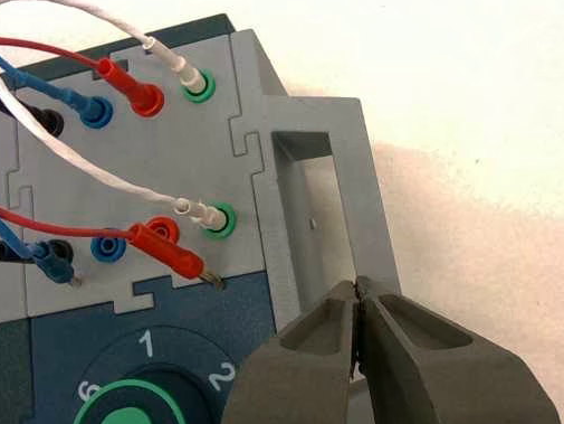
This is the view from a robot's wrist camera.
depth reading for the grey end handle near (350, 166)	178mm
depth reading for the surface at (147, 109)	201mm
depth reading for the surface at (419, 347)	88mm
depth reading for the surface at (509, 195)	242mm
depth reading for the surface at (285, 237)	179mm
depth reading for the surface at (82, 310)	194mm
